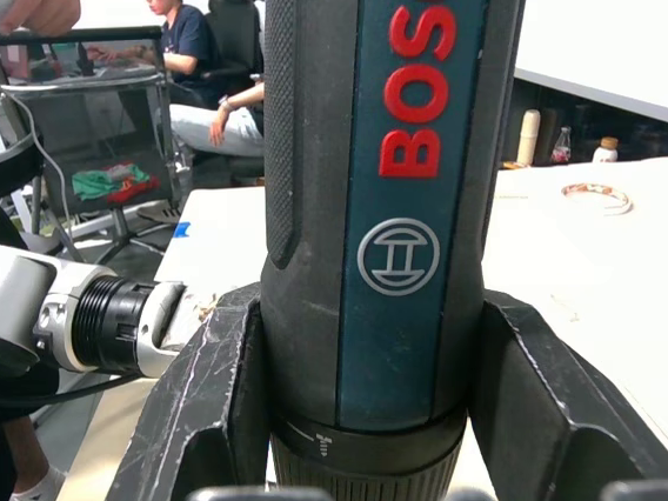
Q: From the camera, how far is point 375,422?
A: Depth: 74 millimetres.
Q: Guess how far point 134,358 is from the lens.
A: Close to 267 millimetres.
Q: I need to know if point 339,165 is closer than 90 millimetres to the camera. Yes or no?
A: yes
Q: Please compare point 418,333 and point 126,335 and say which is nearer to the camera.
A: The closer one is point 418,333.
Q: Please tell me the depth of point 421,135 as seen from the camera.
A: I'd say 60 millimetres.
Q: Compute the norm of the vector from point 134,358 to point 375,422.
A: Roughly 231 millimetres.
